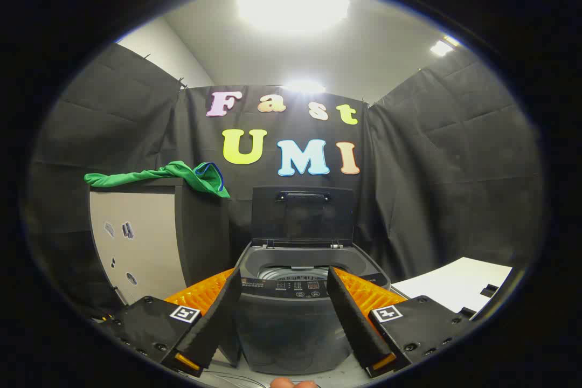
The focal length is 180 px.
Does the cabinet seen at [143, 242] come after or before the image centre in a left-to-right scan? Before.
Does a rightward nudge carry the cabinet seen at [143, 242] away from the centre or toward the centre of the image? Toward the centre.
